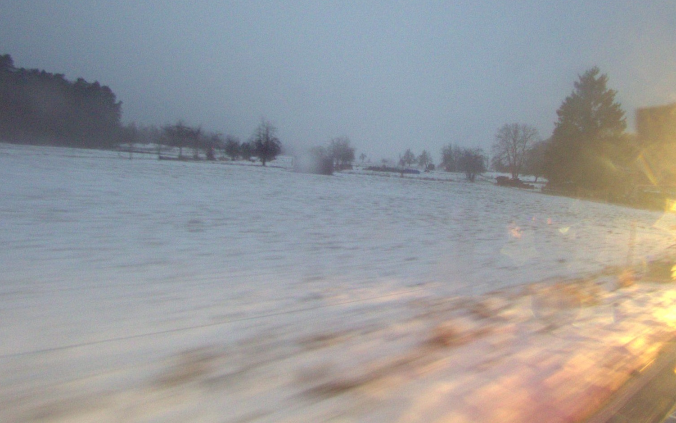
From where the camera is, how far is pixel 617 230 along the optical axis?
820 inches

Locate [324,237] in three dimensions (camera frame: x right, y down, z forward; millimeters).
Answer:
(-349, 636, 11465)

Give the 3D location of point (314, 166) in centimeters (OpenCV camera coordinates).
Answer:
(-371, -676, 6980)

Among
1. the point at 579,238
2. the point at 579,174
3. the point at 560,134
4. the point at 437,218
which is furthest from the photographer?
the point at 560,134

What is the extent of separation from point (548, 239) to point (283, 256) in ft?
34.6

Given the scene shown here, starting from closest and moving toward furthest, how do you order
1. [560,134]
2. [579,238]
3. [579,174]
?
[579,238]
[579,174]
[560,134]

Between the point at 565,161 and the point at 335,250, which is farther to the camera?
the point at 565,161

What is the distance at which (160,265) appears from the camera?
284 inches

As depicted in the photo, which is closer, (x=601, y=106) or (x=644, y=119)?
(x=644, y=119)

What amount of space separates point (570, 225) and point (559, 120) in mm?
51316

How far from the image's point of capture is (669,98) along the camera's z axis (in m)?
9.33

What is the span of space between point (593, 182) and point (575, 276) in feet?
227

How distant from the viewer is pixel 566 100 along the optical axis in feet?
217

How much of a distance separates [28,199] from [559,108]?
7167cm

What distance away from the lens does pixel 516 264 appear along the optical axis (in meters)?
10.6

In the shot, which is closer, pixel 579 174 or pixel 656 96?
pixel 656 96

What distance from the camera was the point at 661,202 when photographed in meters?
47.0

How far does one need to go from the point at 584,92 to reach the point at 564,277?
68.2 m

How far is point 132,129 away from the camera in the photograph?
67682 mm

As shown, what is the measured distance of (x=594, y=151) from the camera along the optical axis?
6254 cm

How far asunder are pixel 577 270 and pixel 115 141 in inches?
2825

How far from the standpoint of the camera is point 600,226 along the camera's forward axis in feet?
74.5

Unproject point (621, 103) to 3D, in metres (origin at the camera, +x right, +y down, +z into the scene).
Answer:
(39.23, -14.39, 62.72)
